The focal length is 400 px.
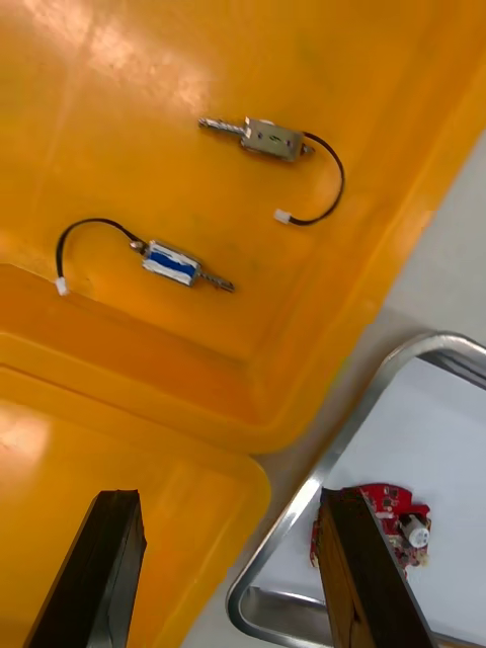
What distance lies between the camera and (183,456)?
192 mm

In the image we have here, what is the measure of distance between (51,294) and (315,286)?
0.476 feet

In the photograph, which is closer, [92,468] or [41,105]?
[41,105]

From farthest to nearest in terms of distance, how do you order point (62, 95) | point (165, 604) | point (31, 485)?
point (31, 485), point (165, 604), point (62, 95)

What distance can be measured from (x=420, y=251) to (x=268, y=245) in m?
0.10

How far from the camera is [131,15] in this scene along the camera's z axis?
191mm

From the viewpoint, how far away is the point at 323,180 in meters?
0.22

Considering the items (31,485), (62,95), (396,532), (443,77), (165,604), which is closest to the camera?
(443,77)

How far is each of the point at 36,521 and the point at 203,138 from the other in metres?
0.27

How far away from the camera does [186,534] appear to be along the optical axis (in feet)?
0.81

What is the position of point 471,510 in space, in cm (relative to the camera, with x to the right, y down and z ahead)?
(18.5, 15.3, 30.6)

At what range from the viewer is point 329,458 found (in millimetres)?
253

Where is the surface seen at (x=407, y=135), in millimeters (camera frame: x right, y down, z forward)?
(81, -84, 184)

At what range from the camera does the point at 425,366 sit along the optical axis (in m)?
0.26

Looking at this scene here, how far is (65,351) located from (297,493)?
181mm

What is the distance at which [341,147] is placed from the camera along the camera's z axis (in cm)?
21.7

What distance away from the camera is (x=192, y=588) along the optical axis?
21.9cm

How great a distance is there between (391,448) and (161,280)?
0.20m

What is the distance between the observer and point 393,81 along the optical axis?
209 mm

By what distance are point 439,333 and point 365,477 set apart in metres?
0.12

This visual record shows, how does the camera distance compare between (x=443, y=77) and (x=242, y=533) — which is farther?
(x=242, y=533)

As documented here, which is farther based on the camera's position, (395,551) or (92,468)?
(395,551)

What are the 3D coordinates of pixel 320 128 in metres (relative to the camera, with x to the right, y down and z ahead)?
(0.047, -0.100, 0.213)
